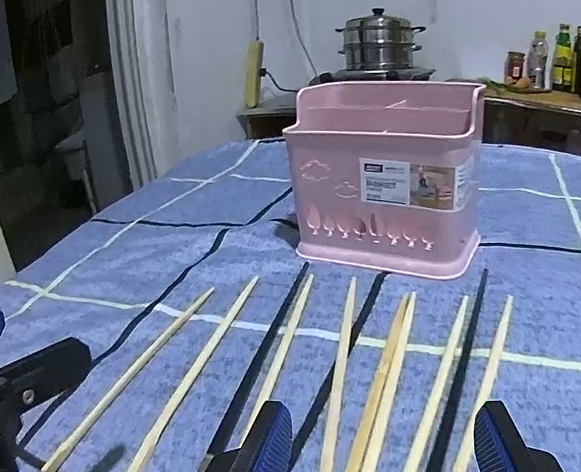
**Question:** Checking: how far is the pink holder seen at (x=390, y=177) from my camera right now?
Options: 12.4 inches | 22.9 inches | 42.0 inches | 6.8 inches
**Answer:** 12.4 inches

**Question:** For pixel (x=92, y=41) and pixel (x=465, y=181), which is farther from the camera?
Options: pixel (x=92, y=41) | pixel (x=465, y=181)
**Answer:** pixel (x=92, y=41)

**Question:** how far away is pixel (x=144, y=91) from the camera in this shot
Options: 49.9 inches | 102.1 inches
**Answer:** 49.9 inches

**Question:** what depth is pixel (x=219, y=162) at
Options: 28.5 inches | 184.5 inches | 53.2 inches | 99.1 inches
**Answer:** 28.5 inches

